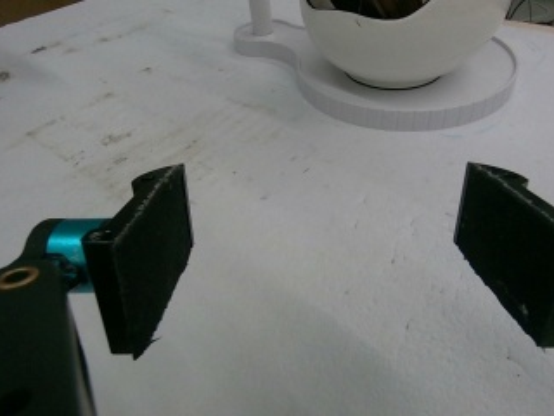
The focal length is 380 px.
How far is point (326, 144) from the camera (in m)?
0.245
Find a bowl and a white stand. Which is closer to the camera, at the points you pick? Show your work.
Bowl: pixel (395, 54), depth ≈ 22.5 cm
White stand: pixel (463, 97), depth ≈ 25.1 cm
Depths: 22.5 < 25.1
Answer: bowl
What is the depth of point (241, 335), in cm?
15.5
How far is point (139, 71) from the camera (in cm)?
35.4
